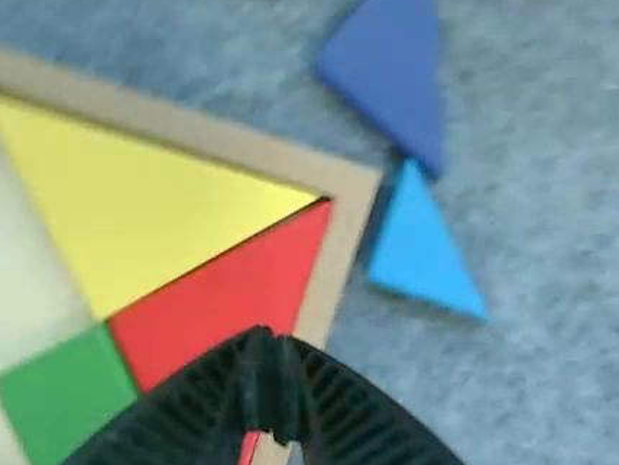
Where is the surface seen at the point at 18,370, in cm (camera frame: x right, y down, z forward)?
(-7.9, 3.7, 17.9)

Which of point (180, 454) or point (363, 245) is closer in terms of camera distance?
point (180, 454)

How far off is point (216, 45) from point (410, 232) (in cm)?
7.6

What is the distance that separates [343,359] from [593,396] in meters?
0.07

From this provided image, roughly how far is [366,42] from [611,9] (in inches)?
2.68

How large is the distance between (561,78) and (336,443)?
0.13m

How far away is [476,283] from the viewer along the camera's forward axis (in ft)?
0.59

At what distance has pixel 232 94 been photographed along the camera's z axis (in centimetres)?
18.5

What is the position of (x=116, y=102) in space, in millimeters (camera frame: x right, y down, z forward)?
(-52, -35, 177)

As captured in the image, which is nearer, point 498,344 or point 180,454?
point 180,454

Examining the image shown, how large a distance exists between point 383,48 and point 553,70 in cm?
4.8

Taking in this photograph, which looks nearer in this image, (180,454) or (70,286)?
(180,454)

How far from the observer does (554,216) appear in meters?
0.18

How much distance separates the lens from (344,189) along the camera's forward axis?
0.572 ft

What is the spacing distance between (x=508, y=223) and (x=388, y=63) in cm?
5.5

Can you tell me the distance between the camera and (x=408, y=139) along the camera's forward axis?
17.2cm

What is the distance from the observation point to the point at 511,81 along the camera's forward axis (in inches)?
7.08

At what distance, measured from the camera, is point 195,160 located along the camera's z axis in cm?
17.6

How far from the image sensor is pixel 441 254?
17.3 centimetres

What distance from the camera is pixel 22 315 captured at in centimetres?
18.6

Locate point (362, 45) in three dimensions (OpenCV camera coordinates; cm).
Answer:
(1.4, -5.0, 17.3)
